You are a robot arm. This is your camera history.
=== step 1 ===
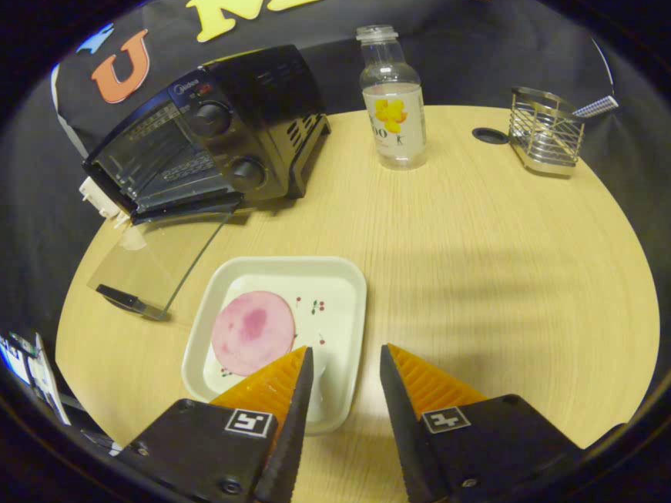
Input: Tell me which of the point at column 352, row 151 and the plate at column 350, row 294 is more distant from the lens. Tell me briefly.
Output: Probably the point at column 352, row 151.
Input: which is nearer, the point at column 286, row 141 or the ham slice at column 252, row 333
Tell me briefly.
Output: The ham slice at column 252, row 333, I think.
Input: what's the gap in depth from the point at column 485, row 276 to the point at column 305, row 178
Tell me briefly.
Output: Depth difference is 13.7 centimeters.
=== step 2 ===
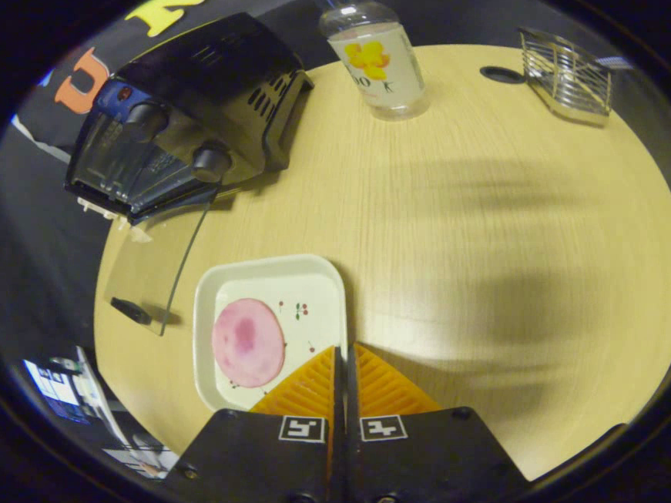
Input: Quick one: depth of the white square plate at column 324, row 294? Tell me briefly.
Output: The depth is 16.6 centimeters.
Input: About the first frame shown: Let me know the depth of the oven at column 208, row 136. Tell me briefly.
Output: About 17.8 centimeters from the camera.
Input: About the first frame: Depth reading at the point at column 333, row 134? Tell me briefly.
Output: Close to 36.2 centimeters.
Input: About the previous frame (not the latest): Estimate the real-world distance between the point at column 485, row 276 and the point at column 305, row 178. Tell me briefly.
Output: I get 24.3 centimeters.
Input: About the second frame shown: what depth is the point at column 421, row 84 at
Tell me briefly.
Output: That's 16.0 centimeters.
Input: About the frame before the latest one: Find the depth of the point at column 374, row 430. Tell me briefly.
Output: Looks like 11.9 centimeters.
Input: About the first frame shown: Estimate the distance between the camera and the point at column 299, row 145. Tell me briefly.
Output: 26.8 centimeters, roughly.
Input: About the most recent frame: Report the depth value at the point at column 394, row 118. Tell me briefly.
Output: It's roughly 19.1 centimeters from the lens.
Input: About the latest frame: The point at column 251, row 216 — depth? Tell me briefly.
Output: It's 22.8 centimeters away.
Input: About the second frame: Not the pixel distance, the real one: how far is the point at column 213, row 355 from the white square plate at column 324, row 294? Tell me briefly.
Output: I get 12.5 centimeters.
